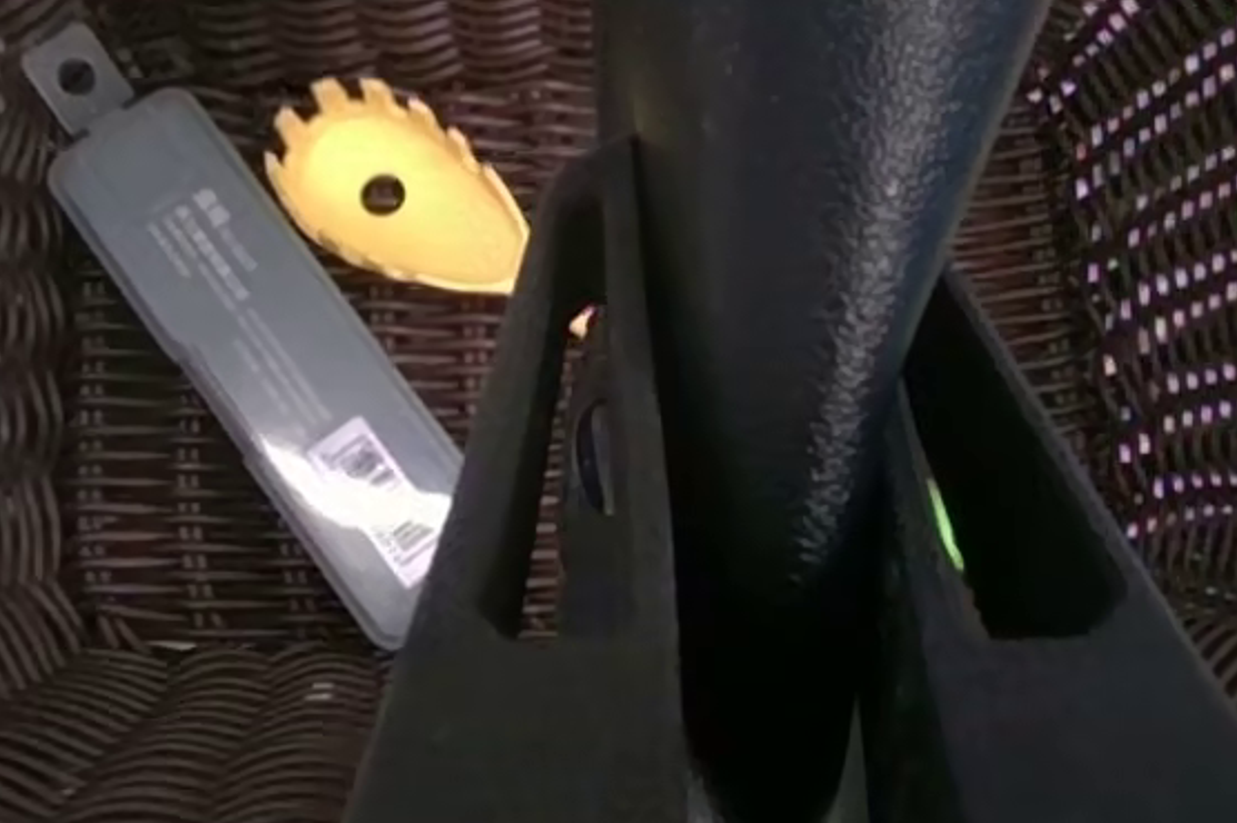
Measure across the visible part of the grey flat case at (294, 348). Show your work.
True size ≈ 3.5 cm
Edge pixels: (211, 409), (352, 308)
Size in the image = √((352 − 211)² + (409 − 308)²) = 173 px
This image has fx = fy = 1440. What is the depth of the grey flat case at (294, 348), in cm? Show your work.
Depth = focal length × true size / size in the image = 1440 × 3.5 / 173 = 29.1 cm
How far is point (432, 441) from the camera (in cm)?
29.4
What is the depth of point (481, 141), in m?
0.335
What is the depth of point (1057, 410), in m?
0.328
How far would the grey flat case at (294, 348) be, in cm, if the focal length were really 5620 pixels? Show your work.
Depth = focal length × true size / size in the image = 5620 × 3.5 / 173 = 113.7 cm
